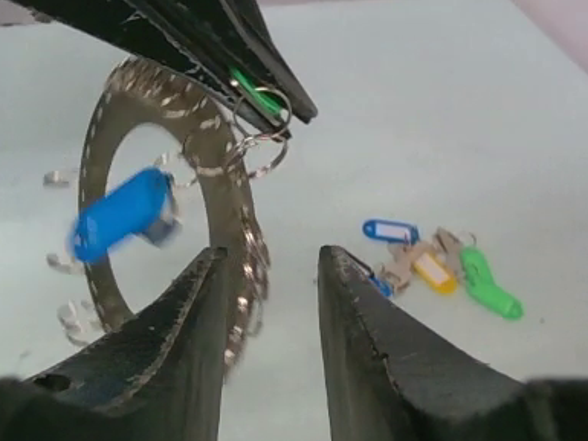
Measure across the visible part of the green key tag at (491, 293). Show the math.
Real size ~ 6.7 cm
Edges: (460, 253), (511, 319)
Apparent size = sqrt((511 - 460)**2 + (319 - 253)**2) = 83 px
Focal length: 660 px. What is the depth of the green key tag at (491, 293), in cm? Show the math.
Depth = focal length * real size / apparent size = 660 * 6.7 / 83 = 53.3 cm
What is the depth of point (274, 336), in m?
0.483
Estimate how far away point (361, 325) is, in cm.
9.6
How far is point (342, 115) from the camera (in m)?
0.676
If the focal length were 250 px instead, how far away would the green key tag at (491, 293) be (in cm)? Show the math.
Depth = focal length * real size / apparent size = 250 * 6.7 / 83 = 20.2 cm
